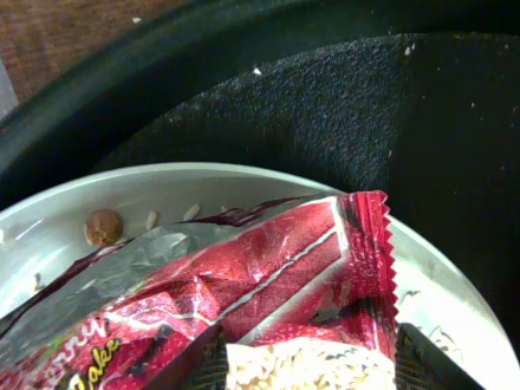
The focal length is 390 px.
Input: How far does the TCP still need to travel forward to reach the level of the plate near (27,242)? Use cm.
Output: 2
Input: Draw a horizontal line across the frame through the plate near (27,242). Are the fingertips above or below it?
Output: Below.
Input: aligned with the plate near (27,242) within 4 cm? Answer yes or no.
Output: No.
